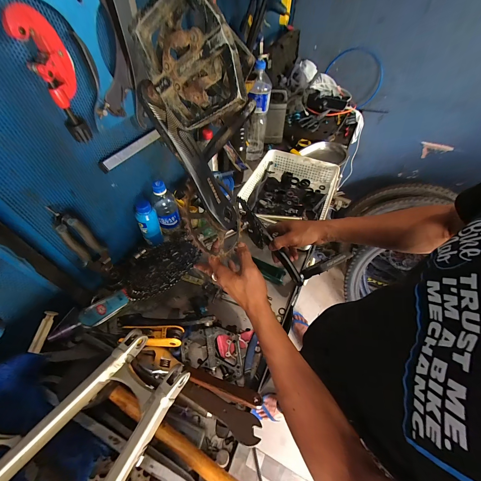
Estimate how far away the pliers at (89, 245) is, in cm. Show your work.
Opposite edges: (54, 213), (107, 274)
Real span parallel to the image plane ≈ 16.3 cm
Span in the image = sqrt((107 - 54)^2 + (274 - 213)^2) = 81 px
Focal length ≈ 230 px
Distance = focal length * real span / span in the image = 230 * 16.3 / 81 = 46.3 cm
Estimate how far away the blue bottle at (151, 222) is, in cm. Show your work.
Opposite edges: (140, 199), (157, 244)
Real span parallel to the image plane ≈ 12.2 cm
Span in the image = sqrt((157 - 140)^2 + (244 - 199)^2) = 48 px
Distance = focal length * real span / span in the image = 230 * 12.2 / 48 = 58.5 cm
